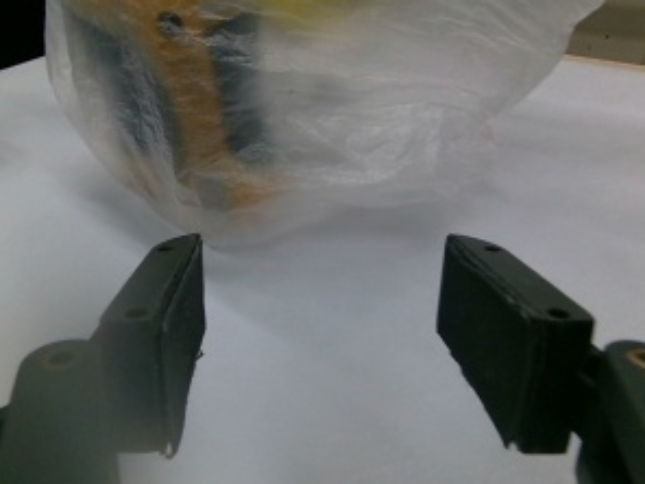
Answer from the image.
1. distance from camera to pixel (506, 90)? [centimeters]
The depth is 24 centimeters.
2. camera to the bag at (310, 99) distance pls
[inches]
About 8 inches.
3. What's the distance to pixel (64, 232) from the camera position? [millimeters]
Its depth is about 268 millimeters.
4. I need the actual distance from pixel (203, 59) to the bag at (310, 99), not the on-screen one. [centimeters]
roughly 5 centimeters
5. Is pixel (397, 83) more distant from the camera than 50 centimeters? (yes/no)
No
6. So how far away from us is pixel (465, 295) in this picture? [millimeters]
I'd say 93 millimeters.
